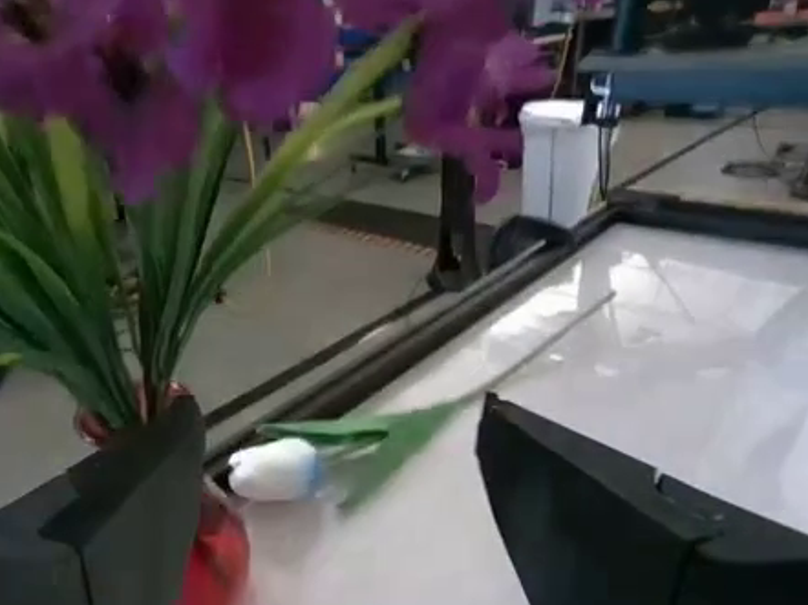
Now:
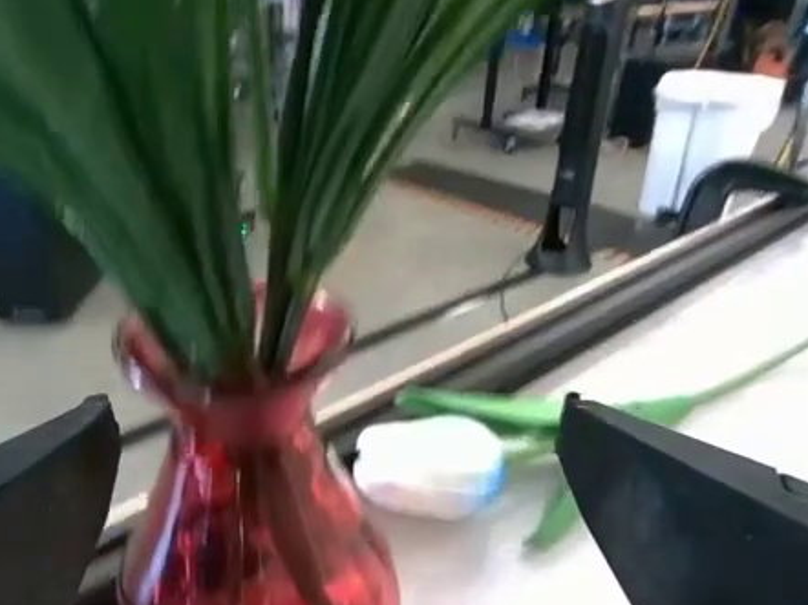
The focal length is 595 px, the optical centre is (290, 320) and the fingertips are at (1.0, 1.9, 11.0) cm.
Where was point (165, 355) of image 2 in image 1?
[100, 428]
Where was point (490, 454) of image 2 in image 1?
[307, 458]
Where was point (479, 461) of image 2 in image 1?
[301, 464]
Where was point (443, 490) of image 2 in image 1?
[279, 484]
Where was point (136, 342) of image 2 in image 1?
[84, 424]
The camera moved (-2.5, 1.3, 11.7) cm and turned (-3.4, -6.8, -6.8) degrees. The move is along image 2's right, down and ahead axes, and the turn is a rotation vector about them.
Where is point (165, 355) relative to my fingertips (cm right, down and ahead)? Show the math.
In image 1: (100, 428)
Lens distortion: small, but the shift is too small to rely on once the turn is undone
Depth ≈ 9.6 cm
Right of the camera = (x - centre x) · depth / focal length = (165 - 290) · 9.6 / 595 = -2.0 cm
Down from the camera = (y - centre y) · depth / focal length = (355 - 320) · 9.6 / 595 = 0.6 cm
Offset = (right, down, depth) - fingertips = (-2.0, 0.6, 9.6) - (1.0, 1.9, 11.0) = (-3.0, -1.3, -1.4) cm
Between the fingers? maybe
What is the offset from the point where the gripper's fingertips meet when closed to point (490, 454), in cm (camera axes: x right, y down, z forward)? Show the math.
In image 1: (307, 458)
Lens distortion: small
Corrected for the turn = (307, 458) rotated by (3.4, 6.8, 6.8) degrees = (363, 428)
Disparity in x = 363 - 490 = -127 px
Pixels from centre = 363 - 290 = 73 px
Depth = (focal length · move right - pixels from centre · move ahead) / disparity = (595 · (-2.5) - 73 · 11.7) / (-127) = (-1487.5 - 854.1) / (-127) = -2341.6 / (-127) = 18.4 cm
Right of the camera = (x - centre x) · depth / focal length = (490 - 290) · 18.4 / 595 = 6.2 cm
Down from the camera = (y - centre y) · depth / focal length = (454 - 320) · 18.4 / 595 = 4.1 cm
Offset = (right, down, depth) - fingertips = (6.2, 4.1, 18.4) - (1.0, 1.9, 11.0) = (5.2, 2.2, 7.4) cm
Between the fingers? no
